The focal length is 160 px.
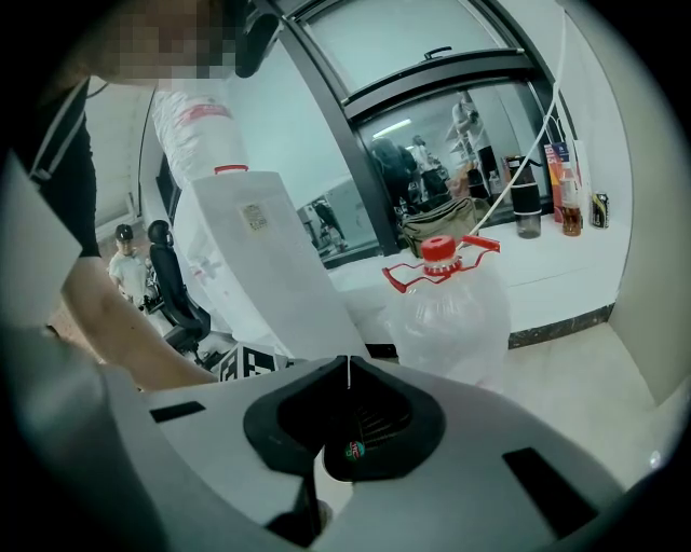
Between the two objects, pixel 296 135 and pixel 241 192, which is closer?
pixel 241 192

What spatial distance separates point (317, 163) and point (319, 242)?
1.590 feet

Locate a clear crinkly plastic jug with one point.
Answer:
(448, 314)

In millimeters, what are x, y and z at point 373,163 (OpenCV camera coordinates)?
(108, -509, 646)

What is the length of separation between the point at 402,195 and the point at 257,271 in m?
0.76

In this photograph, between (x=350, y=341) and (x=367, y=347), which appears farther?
(x=367, y=347)

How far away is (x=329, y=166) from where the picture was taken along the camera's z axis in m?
0.71

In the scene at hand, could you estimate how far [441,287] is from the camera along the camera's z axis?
25.3cm

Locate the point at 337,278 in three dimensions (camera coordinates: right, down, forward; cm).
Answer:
(-5.6, 1.5, 77.0)

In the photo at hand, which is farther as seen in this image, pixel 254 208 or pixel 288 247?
pixel 288 247

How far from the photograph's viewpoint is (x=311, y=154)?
0.71 m

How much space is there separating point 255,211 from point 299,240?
0.507 ft

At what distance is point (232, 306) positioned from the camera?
1.236 ft

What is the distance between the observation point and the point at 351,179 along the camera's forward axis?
72.0cm

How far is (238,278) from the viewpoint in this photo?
304 mm

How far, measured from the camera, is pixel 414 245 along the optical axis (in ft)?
1.78

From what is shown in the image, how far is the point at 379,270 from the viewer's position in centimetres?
64.9

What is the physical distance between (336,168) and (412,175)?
383 millimetres
